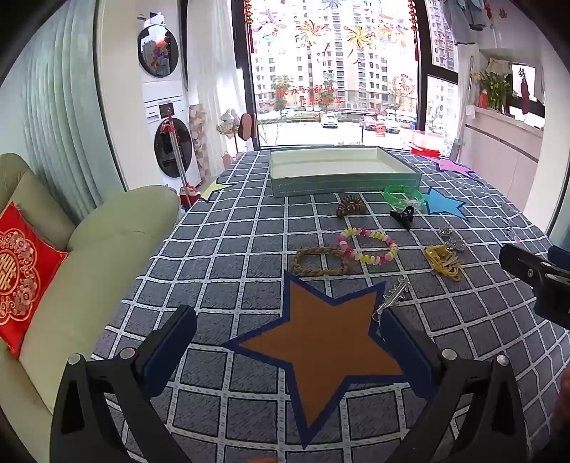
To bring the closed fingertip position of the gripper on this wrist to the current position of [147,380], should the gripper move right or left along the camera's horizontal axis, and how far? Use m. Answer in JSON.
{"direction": "left", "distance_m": 0.048}

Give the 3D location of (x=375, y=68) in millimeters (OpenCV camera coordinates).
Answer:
(859, -1707, 1503)

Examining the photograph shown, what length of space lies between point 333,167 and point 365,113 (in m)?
1.909

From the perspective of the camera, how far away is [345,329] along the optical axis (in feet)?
0.564

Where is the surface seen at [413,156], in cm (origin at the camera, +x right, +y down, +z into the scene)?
(39.4, -27.5, 56.9)

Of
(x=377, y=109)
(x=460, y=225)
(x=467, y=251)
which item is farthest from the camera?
(x=377, y=109)

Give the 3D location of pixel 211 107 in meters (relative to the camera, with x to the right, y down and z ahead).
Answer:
(-0.725, -1.296, 1.707)

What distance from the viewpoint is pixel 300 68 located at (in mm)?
1631

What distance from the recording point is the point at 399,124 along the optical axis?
182.7 cm

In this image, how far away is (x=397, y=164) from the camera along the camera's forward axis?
443mm

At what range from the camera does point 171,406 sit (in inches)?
4.68

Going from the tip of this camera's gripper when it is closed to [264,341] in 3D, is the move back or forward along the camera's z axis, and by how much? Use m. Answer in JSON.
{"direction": "forward", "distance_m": 0.039}

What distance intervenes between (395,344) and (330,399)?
0.079m

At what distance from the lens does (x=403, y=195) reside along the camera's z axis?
35.9 cm

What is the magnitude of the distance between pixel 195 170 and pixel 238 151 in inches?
18.17

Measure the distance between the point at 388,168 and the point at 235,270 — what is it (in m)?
0.431

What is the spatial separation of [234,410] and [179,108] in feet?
6.528

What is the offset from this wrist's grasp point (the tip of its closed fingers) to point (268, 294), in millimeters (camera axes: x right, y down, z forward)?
(-18, 14, 78)

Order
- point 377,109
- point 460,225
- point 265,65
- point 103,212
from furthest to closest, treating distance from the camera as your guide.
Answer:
1. point 377,109
2. point 265,65
3. point 103,212
4. point 460,225

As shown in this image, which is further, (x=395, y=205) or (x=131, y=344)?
(x=395, y=205)

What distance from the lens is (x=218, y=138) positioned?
185.4 cm

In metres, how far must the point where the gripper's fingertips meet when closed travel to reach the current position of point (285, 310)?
0.067

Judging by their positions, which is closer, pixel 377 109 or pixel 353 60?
pixel 353 60

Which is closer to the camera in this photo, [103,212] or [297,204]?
[297,204]

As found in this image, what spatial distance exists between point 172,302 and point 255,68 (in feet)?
7.594

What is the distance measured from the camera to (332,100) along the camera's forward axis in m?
1.812

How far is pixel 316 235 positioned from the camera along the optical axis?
27.8cm
